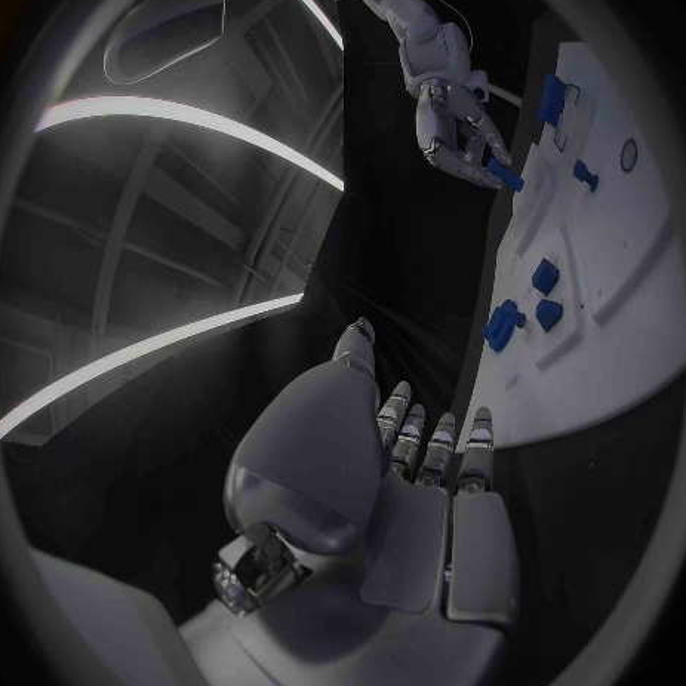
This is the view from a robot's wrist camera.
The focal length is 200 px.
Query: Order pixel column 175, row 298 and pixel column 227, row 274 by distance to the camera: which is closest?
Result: pixel column 175, row 298
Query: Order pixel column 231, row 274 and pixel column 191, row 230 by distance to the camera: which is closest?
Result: pixel column 191, row 230
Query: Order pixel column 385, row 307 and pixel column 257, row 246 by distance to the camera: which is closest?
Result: pixel column 385, row 307
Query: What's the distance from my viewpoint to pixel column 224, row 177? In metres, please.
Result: 1.55
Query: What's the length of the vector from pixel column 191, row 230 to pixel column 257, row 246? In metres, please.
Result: 0.73
